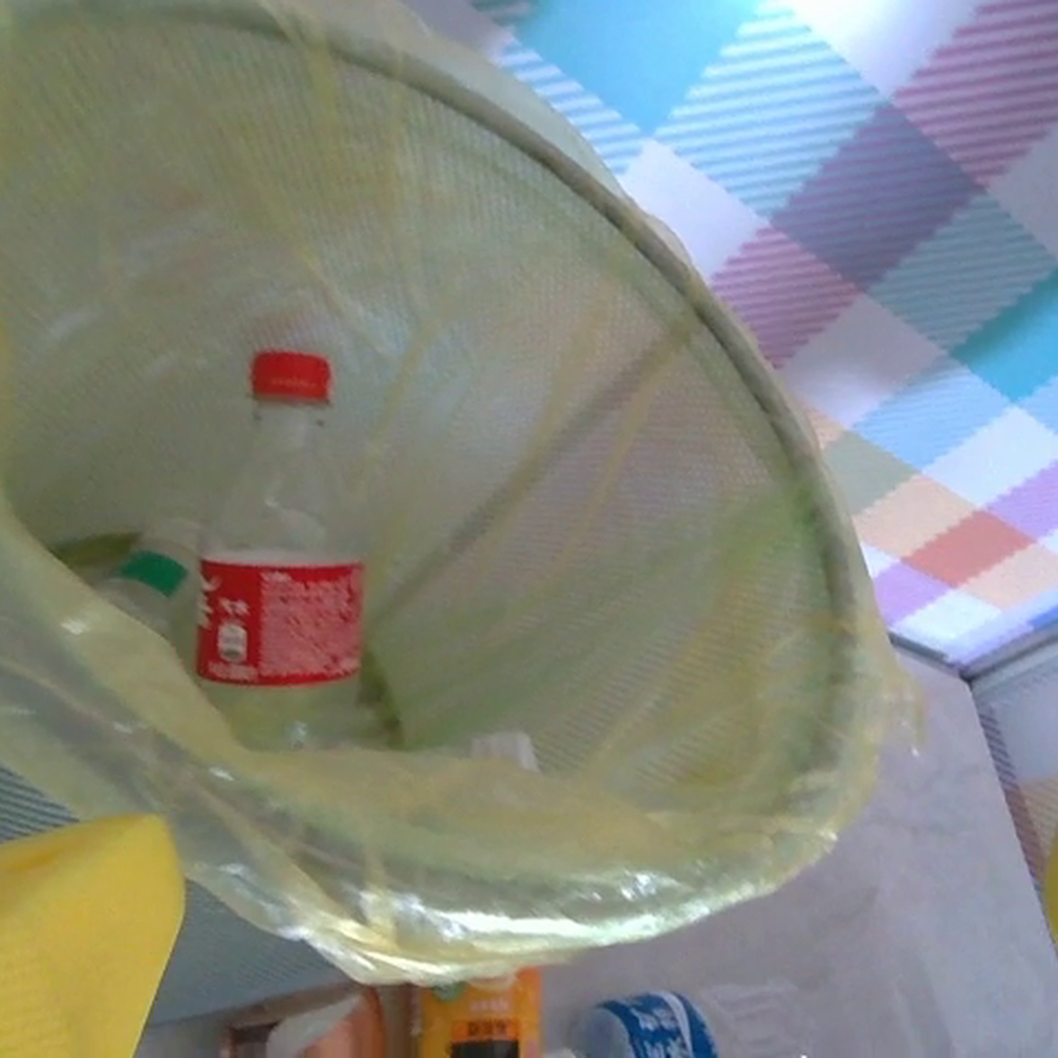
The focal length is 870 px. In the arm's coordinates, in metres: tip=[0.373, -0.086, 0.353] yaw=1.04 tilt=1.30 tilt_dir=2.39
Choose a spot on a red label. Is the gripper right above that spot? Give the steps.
Red label: at (281, 627)
Spot straight below the gripper: (354, 995)
Gap right in the image ≈ 0.006 m, ignoring height (the point only appears left of the landing spot because of the viewpoint)
Gap up in the image ≈ 0.157 m
Image right, in the arm's axes = (cos(yaw), sin(yaw)) = (cos(1.04), sin(1.04)) = (0.506, 0.862)
Image up, in the arm's axes = (-sin(yaw), cos(yaw)) = (-0.862, 0.506)
Move = gap right × image right + gap up × image up = 0.006 × (0.506, 0.862) + 0.157 × (-0.862, 0.506) = (-0.132, 0.085) m
Goal = tip + move = (0.373, -0.086) + (-0.132, 0.085) = (0.241, -0.001) m
Length of the move = √((-0.132)² + 0.085²) = 0.157 m
Lined up (within 0.02 m)? 0.157 ≥ 0.02, so no
